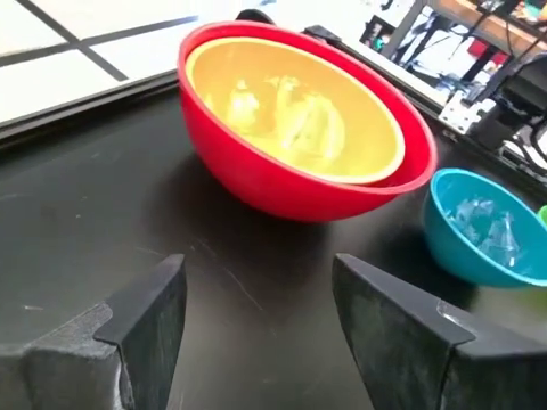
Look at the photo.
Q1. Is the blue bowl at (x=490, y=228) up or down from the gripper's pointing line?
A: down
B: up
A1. A

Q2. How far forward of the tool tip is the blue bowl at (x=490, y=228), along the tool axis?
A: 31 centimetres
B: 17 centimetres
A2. A

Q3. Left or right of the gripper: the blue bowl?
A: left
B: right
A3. B

